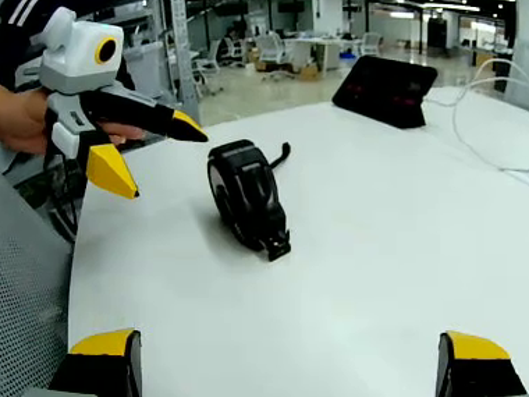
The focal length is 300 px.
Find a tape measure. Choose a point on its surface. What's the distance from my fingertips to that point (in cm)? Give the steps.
Where the fingertips would meet: at (300, 322), depth ≈ 12.5 cm
Tape measure: at (247, 191), depth ≈ 24.6 cm
Forward = object depth - fingertip depth = 24.6 - 12.5 = 12.1 cm
Right of the fingertips ≈ -4.1 cm
Down from the fingertips ≈ -5.9 cm
Distance = √(forward² + right² + down²) = √(12.1² + (-4.1)² + (-5.9)²) = 14.1 cm
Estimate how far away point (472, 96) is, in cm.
75.2
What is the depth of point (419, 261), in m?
0.236
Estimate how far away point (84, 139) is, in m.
0.170
